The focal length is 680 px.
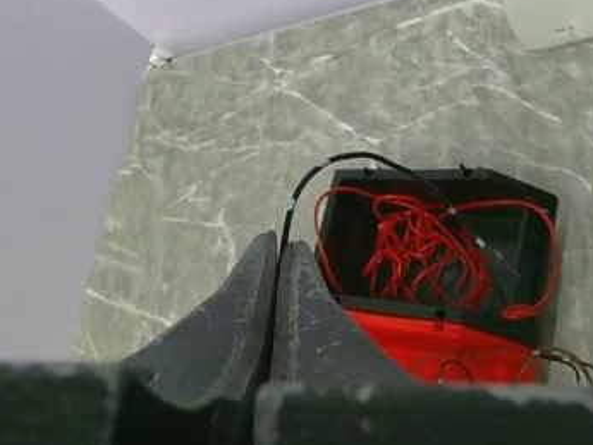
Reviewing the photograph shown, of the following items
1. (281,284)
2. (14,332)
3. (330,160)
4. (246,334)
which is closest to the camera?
(246,334)

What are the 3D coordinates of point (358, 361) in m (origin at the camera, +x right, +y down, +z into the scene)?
(0.007, 0.017, 0.082)

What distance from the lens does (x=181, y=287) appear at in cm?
75.3

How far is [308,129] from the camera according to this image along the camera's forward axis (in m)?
0.736

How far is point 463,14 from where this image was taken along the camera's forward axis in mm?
678

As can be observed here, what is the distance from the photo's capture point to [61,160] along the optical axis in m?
0.823

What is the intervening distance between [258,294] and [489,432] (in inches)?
2.98

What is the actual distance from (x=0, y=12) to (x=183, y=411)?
0.834 meters

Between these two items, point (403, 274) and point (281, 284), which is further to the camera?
point (403, 274)

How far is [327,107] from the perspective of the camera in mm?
734

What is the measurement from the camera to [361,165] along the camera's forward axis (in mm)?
679

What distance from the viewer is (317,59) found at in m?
0.770

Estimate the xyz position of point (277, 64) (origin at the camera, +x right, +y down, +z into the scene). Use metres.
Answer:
(-0.023, -0.192, 0.806)

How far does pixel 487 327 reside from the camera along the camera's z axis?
482 mm

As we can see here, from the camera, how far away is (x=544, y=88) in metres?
0.596

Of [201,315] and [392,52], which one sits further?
[392,52]

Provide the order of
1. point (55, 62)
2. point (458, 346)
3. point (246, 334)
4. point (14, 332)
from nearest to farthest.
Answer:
point (246, 334)
point (458, 346)
point (14, 332)
point (55, 62)

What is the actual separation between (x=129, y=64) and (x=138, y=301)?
1.134 ft

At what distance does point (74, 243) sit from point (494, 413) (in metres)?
0.848

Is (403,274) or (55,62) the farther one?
(55,62)

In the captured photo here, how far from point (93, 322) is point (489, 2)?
571 millimetres

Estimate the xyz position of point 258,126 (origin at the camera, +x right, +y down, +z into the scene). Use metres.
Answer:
(-0.044, -0.113, 0.782)

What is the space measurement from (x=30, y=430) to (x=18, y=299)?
794 mm
